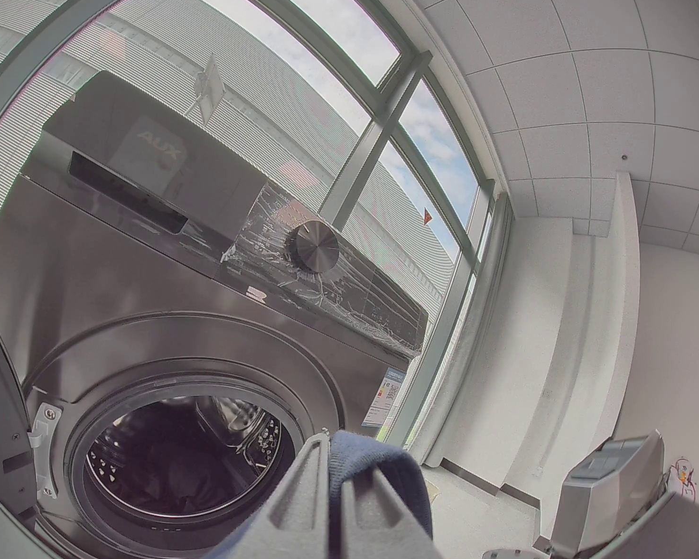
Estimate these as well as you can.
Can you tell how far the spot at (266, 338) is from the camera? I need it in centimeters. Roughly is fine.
25cm.
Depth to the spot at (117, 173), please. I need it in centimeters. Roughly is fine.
14cm.
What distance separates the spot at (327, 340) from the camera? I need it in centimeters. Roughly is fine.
30cm.
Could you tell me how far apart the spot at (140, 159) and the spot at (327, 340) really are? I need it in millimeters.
277mm.
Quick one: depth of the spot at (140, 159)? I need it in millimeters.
154mm.
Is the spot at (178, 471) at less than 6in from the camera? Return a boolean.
False
